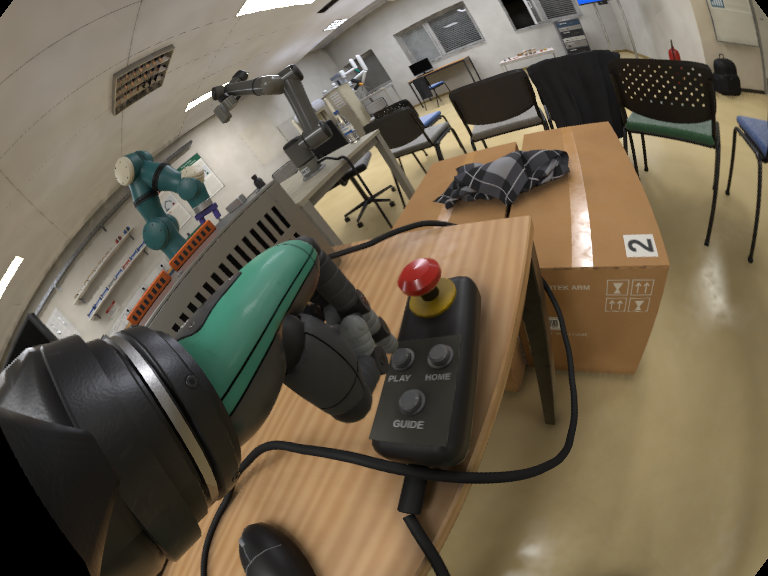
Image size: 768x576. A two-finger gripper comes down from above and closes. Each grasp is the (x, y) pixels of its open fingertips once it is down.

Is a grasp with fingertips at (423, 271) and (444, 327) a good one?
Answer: Yes

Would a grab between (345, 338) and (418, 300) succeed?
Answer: No

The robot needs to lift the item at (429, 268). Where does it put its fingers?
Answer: [[402, 315], [461, 277]]

